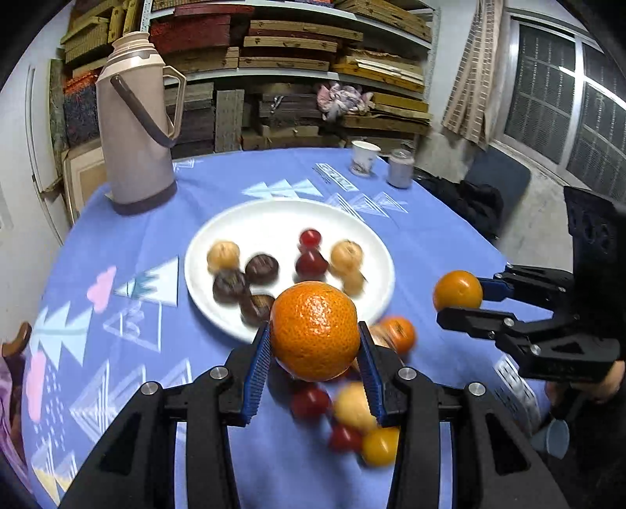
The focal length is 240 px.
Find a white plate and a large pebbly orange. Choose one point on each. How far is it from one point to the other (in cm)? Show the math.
White plate: at (274, 219), depth ≈ 37.0 cm
Large pebbly orange: at (315, 331), depth ≈ 9.2 cm
Offset across the image ≈ 11.7 cm
Depth offset = 37.0 - 9.2 = 27.8 cm
Straight-line distance = √(offset across the image² + depth offset²) = √(11.7² + 27.8²) = 30.2 cm
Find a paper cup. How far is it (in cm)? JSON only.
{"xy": [364, 159], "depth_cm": 56.1}
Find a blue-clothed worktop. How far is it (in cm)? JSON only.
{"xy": [430, 243], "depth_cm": 40.1}
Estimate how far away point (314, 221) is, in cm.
37.9
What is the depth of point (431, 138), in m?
1.505
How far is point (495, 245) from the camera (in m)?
1.238
